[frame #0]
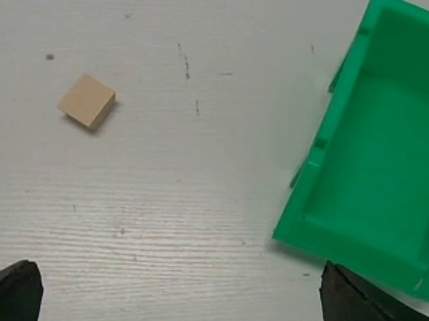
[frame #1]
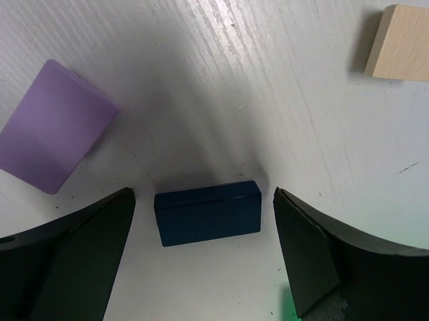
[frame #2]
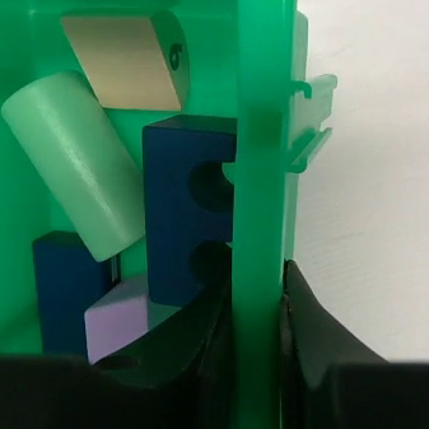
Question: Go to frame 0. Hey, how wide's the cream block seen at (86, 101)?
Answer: 1.4 inches

